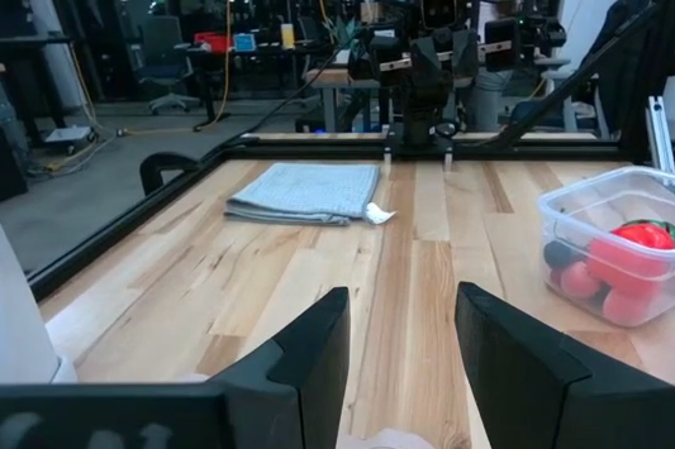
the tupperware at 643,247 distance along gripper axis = 0.171 m
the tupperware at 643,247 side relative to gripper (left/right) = right
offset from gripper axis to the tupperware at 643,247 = right: 0.189 m and down: 0.053 m
